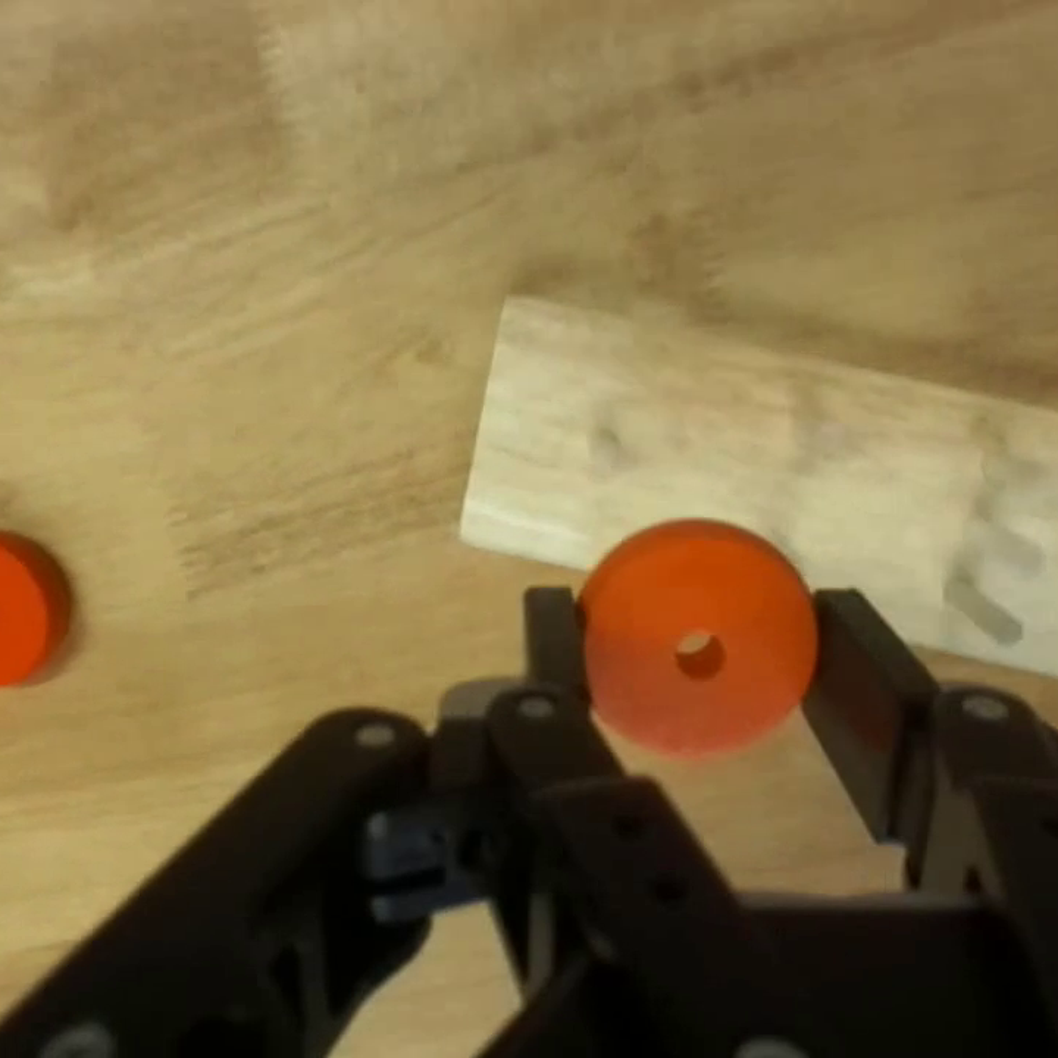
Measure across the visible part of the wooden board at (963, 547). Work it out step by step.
Actual size: about 5.5 cm
Edge pixels: (941, 650), (996, 398)
Size in pixels = sqrt((996 - 941)^2 + (650 - 398)^2) = 258 px
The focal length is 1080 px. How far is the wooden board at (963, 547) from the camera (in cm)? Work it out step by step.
Distance = focal length * actual size / size in pixels = 1080 * 5.5 / 258 = 23.0 cm
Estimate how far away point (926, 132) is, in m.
0.223
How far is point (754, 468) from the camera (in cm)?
23.0
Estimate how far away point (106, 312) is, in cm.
24.4
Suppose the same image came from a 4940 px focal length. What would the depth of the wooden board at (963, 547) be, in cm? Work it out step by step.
Distance = focal length * actual size / size in pixels = 4940 * 5.5 / 258 = 105.3 cm
